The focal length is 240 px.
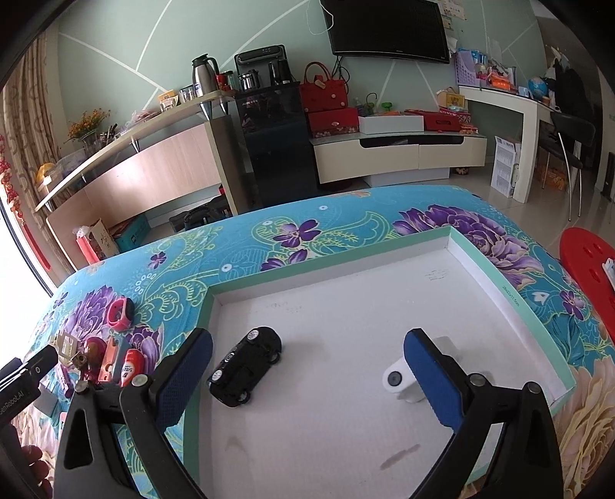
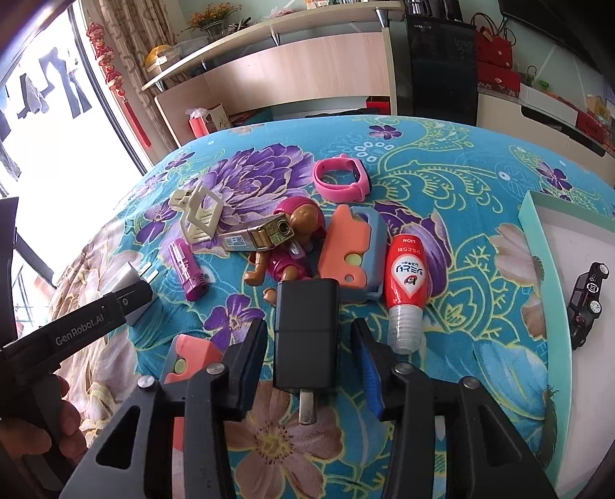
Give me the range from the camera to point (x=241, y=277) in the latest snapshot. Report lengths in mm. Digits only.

171

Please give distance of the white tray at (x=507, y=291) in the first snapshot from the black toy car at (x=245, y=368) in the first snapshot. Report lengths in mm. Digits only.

244

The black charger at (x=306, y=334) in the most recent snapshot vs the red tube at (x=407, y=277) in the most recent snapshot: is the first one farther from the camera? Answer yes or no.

no

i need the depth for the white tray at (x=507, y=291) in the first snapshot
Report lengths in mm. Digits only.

162

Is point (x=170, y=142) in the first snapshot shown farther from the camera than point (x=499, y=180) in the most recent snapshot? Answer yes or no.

yes

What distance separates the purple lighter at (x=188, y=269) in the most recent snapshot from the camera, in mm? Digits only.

175

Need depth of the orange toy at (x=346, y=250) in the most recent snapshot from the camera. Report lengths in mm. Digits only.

145

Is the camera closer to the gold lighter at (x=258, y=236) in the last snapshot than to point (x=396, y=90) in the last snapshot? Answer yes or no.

yes

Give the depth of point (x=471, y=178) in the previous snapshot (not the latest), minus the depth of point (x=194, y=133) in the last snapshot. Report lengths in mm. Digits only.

189

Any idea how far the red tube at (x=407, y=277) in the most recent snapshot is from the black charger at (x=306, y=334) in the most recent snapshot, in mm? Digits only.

68

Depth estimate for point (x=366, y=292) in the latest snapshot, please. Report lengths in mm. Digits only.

131

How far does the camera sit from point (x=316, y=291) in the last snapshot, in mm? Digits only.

107

